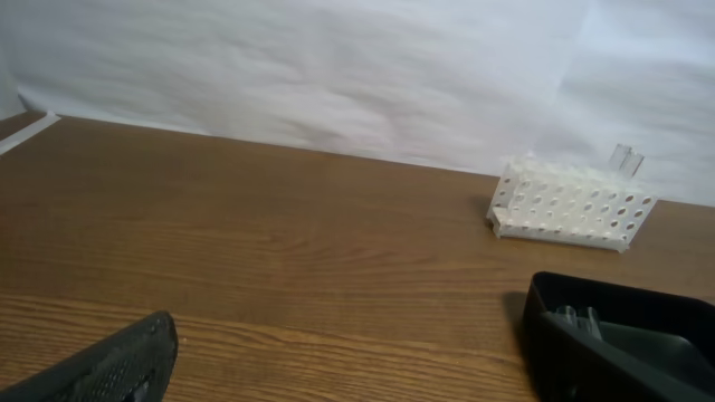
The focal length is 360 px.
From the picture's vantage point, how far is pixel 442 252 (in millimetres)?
430

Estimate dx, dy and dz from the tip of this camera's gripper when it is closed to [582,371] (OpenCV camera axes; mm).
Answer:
(48, -1, -23)

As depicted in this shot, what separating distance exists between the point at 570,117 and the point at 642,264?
0.819 ft

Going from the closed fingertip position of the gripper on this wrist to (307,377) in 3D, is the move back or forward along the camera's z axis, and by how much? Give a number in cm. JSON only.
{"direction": "forward", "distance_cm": 17.5}

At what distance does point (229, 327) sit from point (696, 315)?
428 millimetres

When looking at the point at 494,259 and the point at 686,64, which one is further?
the point at 686,64

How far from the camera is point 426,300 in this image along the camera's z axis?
0.36 metres

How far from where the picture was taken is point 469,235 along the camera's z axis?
46.8 cm

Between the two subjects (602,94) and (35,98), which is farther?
(35,98)

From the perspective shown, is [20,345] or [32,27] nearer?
[20,345]

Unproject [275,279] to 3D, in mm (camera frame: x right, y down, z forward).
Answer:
(-74, 76, 356)

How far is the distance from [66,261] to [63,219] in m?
0.08

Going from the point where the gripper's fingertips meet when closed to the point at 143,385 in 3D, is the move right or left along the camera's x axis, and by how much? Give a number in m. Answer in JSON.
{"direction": "left", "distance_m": 0.049}

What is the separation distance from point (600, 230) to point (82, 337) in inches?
22.39

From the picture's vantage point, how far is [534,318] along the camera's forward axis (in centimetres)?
32.4

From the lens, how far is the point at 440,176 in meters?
0.61

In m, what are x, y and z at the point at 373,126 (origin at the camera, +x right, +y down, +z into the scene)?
(0.038, -0.127, 0.609)

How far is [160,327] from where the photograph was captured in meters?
0.09

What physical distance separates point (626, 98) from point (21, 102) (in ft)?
3.30

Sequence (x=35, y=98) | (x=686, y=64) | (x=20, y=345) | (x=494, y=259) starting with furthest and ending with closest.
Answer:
1. (x=35, y=98)
2. (x=686, y=64)
3. (x=494, y=259)
4. (x=20, y=345)

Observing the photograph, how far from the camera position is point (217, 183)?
498 millimetres

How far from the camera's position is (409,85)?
0.57 meters

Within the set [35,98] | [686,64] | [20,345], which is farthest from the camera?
[35,98]

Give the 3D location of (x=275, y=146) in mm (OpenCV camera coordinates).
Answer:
(-131, -96, 628)

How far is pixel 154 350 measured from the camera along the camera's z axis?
0.288ft

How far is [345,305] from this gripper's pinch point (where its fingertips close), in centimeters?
25.1

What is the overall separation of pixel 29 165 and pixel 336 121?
0.43m
